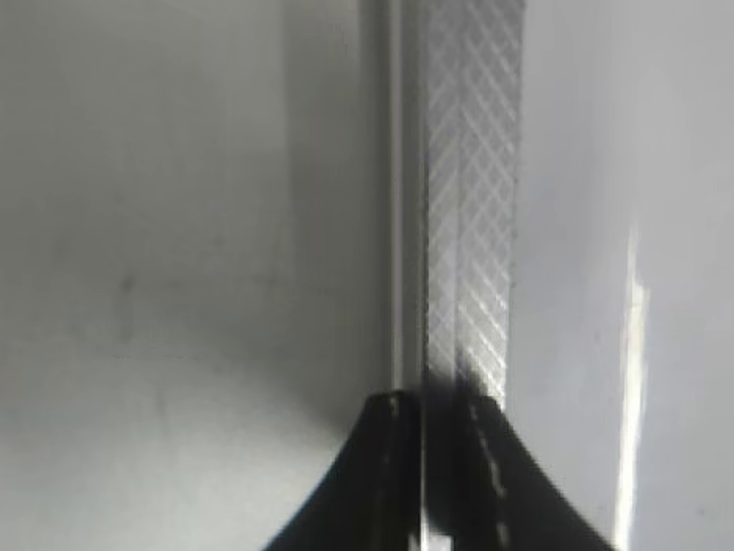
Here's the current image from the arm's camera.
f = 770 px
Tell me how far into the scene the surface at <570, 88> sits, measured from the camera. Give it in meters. 0.120 meters
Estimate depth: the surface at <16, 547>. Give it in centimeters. 12.4 centimeters
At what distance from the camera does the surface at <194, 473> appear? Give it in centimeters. 13.1 centimeters
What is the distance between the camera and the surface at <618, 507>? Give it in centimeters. 15.2 centimeters
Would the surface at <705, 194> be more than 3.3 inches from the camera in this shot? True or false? true
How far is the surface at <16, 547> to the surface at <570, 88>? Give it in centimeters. 11.2 centimeters
